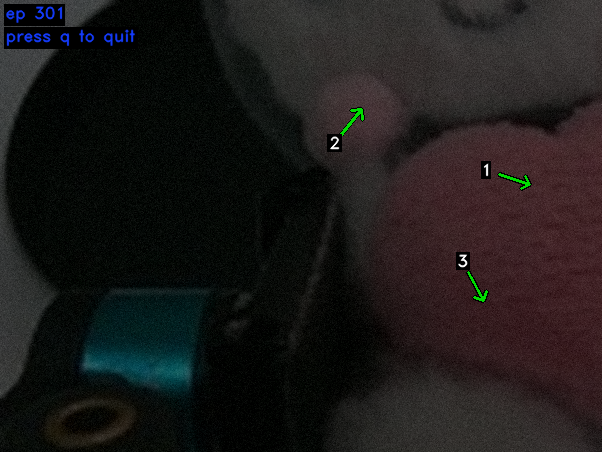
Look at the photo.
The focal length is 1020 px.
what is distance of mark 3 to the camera 67 mm
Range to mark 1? 66 mm
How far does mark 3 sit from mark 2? 18 mm
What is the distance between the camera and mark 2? 75 mm
